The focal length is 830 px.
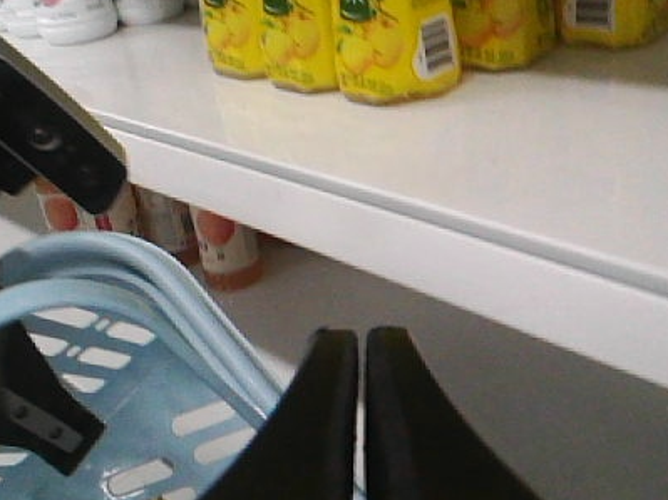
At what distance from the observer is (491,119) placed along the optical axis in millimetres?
415

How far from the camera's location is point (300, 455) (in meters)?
0.084

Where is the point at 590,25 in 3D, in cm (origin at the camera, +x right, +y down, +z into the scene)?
(15.4, -13.5, 48.4)

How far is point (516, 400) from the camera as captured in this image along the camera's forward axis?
0.693 meters

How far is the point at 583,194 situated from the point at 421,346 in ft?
1.506

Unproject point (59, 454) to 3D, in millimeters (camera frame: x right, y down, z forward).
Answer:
(-91, 68, 286)

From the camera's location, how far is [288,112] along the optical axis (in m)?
0.462

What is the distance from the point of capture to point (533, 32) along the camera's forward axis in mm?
469

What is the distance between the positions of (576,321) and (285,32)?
0.859 feet

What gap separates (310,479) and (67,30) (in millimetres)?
664

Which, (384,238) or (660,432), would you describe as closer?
(384,238)

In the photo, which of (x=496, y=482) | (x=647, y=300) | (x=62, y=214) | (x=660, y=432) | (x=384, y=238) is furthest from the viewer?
(x=62, y=214)

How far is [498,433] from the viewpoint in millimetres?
664

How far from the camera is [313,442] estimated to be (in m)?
0.086

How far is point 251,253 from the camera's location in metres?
0.899

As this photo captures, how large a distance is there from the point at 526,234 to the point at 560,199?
0.031 meters

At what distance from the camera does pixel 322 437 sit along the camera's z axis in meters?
0.087

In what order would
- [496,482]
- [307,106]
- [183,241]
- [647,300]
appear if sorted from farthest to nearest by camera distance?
[183,241] > [307,106] > [647,300] > [496,482]

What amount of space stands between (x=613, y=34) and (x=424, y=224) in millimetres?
224

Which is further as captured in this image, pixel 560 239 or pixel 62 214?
pixel 62 214

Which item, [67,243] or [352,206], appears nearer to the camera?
[67,243]

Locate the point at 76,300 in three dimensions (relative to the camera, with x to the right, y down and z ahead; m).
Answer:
(-0.068, 0.013, 0.221)

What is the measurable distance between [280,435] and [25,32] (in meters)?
0.712
